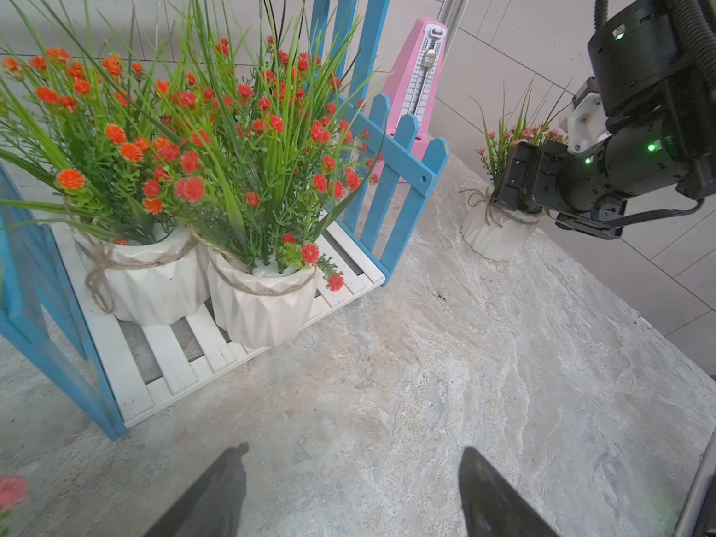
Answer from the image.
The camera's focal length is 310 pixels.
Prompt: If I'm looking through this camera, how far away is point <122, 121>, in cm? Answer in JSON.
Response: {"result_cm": 16.9}

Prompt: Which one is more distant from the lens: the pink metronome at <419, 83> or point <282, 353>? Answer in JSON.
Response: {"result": "pink metronome at <419, 83>"}

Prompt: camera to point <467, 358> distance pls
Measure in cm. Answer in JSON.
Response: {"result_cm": 33.3}

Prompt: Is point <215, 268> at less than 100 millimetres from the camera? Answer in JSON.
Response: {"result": false}

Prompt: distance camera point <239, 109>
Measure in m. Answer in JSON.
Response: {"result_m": 0.167}

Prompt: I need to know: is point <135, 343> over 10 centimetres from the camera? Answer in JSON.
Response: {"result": true}

